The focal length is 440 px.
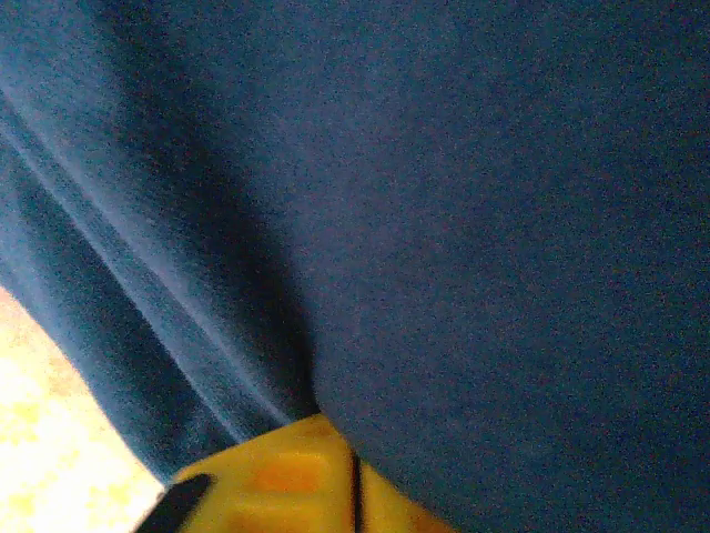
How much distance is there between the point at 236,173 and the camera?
77 mm

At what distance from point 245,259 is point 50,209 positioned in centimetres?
6.3

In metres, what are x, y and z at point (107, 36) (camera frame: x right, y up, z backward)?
(-0.041, 0.037, -0.070)

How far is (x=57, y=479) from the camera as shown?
0.482 m

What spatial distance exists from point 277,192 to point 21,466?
57.7 cm

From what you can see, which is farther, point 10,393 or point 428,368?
point 10,393

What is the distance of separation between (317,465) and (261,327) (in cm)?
2.8

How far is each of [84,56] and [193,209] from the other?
1.18 inches

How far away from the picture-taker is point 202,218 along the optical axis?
80 millimetres

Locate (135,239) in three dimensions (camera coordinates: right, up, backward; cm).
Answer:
(-4.2, 0.4, -8.2)

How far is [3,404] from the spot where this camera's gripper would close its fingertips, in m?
0.560

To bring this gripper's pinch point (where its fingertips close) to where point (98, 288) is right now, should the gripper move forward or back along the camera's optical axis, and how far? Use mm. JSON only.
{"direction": "forward", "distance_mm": 18}

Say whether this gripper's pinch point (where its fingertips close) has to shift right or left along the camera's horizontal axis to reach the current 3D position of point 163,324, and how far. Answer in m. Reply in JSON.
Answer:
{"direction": "left", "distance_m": 0.044}

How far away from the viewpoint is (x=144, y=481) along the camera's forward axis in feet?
1.734

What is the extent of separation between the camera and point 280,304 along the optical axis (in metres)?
0.084

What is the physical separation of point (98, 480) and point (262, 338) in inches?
22.10

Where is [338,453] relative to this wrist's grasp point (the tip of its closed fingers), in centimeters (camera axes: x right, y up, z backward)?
(-0.4, 0.4, 2.4)

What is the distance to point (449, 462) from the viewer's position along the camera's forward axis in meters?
0.064

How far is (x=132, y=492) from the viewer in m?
0.518

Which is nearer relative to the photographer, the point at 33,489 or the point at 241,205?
the point at 241,205

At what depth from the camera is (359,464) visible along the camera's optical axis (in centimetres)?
7.3

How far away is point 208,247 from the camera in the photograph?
80 mm

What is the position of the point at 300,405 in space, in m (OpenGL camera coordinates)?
(-0.012, -0.029, -0.089)

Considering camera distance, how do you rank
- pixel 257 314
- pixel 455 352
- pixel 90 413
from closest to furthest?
pixel 455 352, pixel 257 314, pixel 90 413

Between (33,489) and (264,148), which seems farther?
(33,489)

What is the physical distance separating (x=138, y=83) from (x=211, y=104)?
0.013m

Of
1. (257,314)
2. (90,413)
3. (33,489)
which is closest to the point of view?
(257,314)
